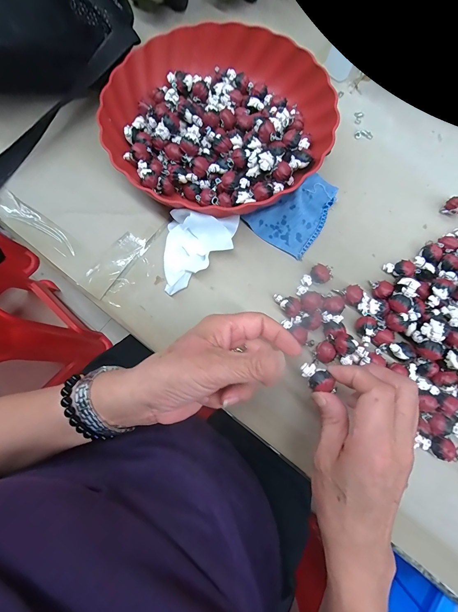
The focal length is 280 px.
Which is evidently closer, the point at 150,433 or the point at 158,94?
the point at 150,433

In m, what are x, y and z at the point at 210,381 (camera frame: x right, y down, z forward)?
(-0.013, 0.054, 0.202)

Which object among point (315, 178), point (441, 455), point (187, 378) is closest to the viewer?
point (187, 378)

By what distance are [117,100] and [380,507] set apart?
0.447 m

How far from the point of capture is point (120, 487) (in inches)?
9.27

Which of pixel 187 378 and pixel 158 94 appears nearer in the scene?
pixel 187 378

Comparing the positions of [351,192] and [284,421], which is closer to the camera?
[284,421]

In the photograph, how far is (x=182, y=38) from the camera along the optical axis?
33.4cm

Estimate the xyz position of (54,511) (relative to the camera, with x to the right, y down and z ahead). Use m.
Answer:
(-0.117, 0.138, 0.190)

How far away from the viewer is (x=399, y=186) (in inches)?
13.21

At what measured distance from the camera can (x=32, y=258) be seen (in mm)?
1018

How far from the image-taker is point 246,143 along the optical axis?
0.303 meters

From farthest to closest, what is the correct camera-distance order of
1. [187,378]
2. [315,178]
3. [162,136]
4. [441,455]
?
[315,178]
[162,136]
[441,455]
[187,378]

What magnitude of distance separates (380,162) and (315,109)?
100mm

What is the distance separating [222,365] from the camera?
0.661 feet

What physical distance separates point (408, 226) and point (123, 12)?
0.414 meters

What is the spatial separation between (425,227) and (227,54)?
0.316 m

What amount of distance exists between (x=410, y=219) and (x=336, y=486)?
294 mm

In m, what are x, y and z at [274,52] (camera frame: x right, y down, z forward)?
(0.054, -0.299, 0.334)

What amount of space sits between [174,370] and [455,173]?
1.331 ft

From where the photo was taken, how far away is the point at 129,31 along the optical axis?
0.332 m

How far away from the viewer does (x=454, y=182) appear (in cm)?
34.2

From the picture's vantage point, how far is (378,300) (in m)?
0.288
